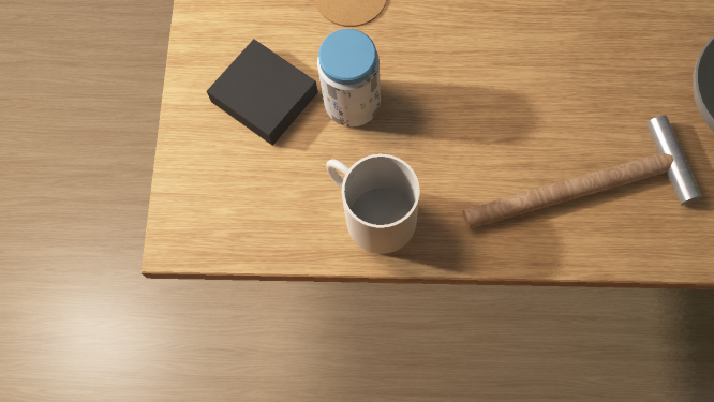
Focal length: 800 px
**Question:** how far is pixel (1,123) from the jar at (350,77) in real life
**Answer:** 1456 mm.

**Question:** Depth estimate for the hammer at (600,181), please.
**Answer:** 950 mm.

**Question:** Report the depth value at the jar at (350,77).
**Answer:** 891 mm.

**Question:** Tell me the distance from the viewpoint to pixel (345,86).
**Answer:** 907 mm.

**Question:** Is pixel (689,298) more than 1000 mm from where the picture was taken?
**Answer:** Yep.

